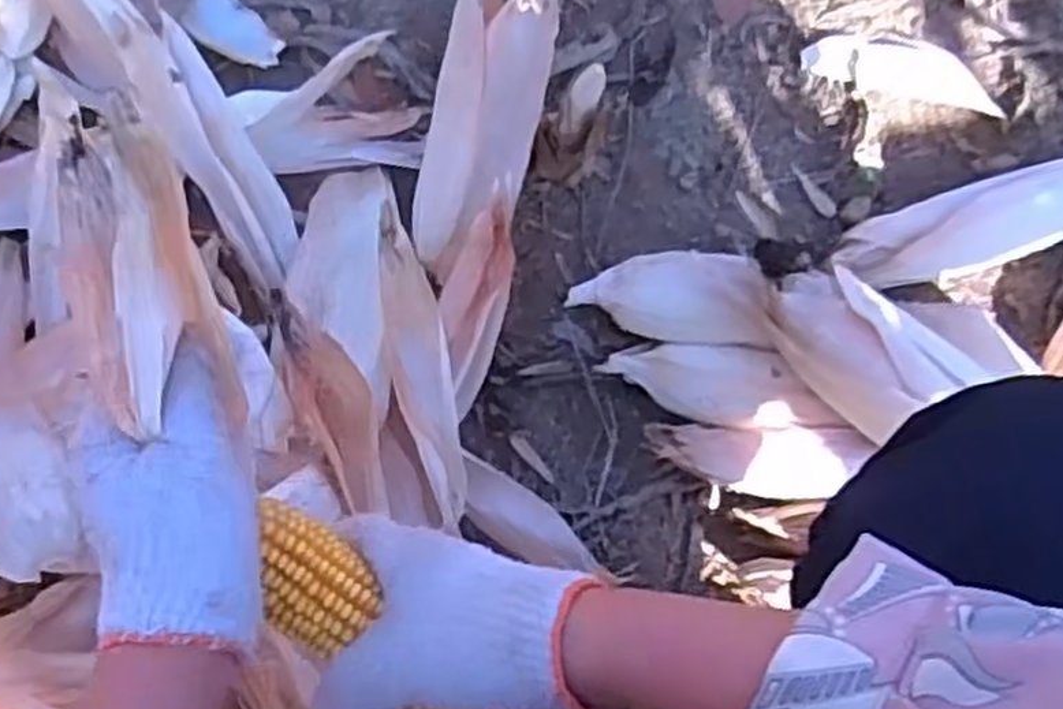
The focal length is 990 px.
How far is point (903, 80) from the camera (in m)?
0.76
